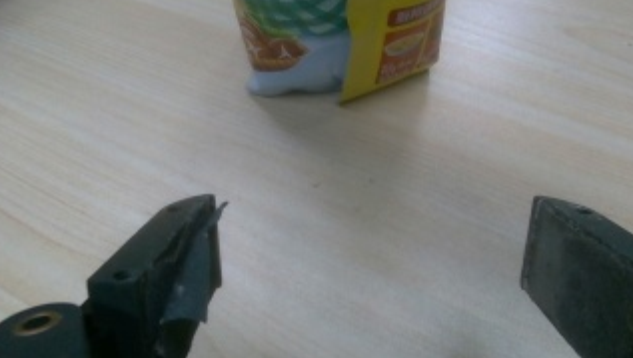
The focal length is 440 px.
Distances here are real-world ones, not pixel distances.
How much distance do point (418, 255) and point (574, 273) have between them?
0.059m

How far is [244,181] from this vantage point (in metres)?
0.154

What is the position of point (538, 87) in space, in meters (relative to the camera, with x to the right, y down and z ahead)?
(0.088, -0.037, 0.170)

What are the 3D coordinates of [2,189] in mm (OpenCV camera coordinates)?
(-114, 4, 161)

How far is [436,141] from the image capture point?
159mm

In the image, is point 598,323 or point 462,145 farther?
point 462,145

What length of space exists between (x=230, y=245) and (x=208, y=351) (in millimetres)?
33

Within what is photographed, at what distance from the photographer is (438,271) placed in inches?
5.13

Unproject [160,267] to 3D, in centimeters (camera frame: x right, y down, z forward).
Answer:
(-2.4, 1.4, 6.9)

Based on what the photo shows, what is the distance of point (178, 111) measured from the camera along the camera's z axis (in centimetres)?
17.6

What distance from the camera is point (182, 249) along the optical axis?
0.077 m

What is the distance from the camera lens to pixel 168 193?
15.4 cm

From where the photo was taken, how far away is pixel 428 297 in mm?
126

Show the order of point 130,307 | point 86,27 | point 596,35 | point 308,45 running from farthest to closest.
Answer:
1. point 86,27
2. point 596,35
3. point 308,45
4. point 130,307

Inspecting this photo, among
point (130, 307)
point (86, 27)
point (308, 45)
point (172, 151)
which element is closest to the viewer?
point (130, 307)

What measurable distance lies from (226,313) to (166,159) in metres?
0.065

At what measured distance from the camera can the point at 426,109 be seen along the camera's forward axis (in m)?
0.168

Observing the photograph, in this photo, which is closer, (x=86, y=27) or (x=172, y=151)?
(x=172, y=151)

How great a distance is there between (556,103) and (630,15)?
7.1cm

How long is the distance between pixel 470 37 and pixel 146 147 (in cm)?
14.3

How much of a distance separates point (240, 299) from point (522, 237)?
0.090 metres

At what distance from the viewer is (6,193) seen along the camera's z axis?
16.0 cm

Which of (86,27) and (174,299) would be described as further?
(86,27)
